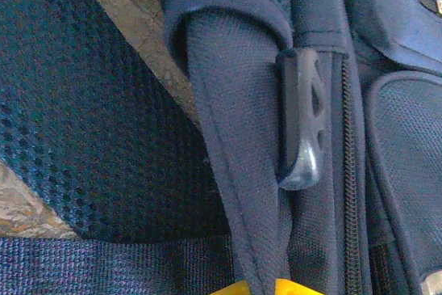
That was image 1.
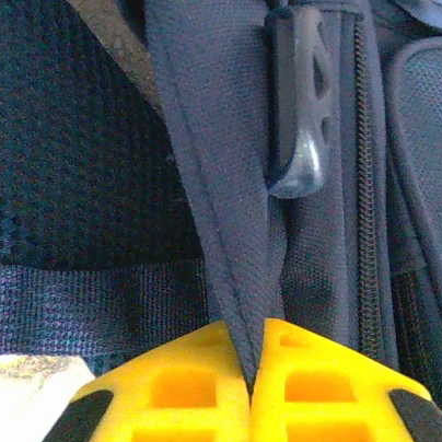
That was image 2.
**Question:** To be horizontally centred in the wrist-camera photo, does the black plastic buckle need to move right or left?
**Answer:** left

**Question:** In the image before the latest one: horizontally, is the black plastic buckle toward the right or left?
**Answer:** right

